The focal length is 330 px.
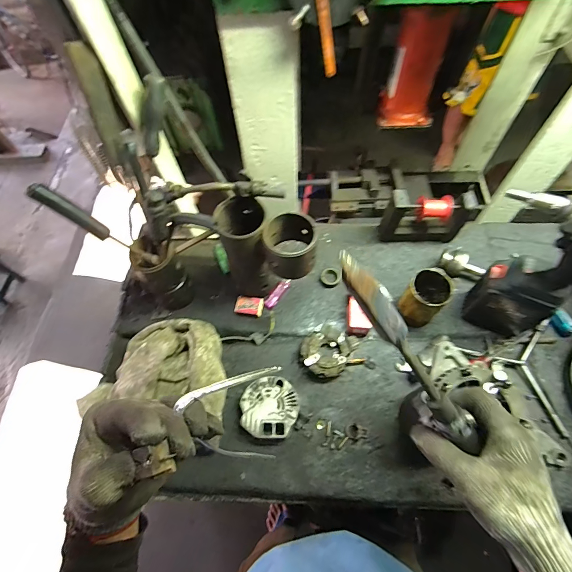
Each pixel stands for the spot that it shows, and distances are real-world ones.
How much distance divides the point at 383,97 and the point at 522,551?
869mm

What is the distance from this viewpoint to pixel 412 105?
0.783 m

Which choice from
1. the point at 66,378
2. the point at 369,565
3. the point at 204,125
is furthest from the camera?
the point at 204,125

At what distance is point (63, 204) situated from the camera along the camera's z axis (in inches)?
19.66

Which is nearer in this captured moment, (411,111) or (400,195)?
(400,195)

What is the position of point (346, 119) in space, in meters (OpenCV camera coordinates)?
(0.351, -0.976, 1.927)

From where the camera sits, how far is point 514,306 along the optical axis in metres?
0.595

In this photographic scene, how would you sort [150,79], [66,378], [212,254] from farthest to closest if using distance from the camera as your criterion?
[66,378], [212,254], [150,79]

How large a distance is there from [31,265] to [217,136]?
1608mm

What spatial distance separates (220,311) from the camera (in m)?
0.729

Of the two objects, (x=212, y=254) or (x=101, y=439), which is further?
(x=212, y=254)

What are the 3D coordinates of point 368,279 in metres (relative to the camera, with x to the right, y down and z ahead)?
(0.066, -0.005, 0.266)

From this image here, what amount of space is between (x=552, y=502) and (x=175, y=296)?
65.2 cm

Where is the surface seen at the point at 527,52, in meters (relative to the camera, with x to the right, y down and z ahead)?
(0.627, -0.604, 0.854)

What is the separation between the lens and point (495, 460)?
284 millimetres

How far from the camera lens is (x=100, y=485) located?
8.84 inches

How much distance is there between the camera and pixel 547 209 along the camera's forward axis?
0.439 metres

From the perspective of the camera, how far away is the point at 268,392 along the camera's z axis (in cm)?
62.0

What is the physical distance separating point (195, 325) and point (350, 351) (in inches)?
12.13

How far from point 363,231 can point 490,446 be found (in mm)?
567

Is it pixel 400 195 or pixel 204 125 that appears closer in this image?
pixel 400 195

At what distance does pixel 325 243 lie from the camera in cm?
79.3

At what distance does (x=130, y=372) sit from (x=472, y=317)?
2.232 ft
